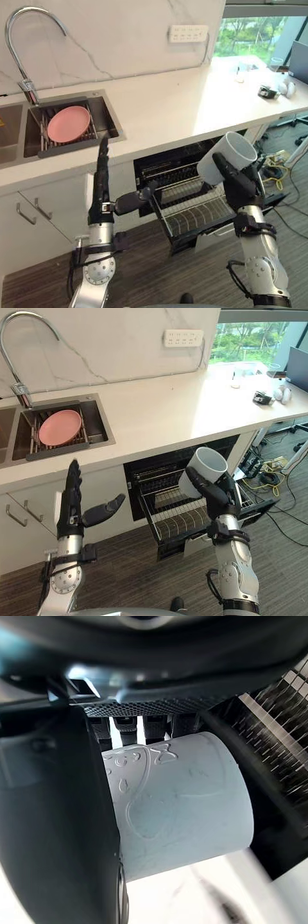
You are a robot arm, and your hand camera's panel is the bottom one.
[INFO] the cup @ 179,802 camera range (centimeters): 8.9
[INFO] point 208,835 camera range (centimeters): 9.2
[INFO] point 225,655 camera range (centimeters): 4.6
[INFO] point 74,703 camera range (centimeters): 7.2
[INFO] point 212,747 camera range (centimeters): 9.8
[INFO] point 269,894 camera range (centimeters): 28.8
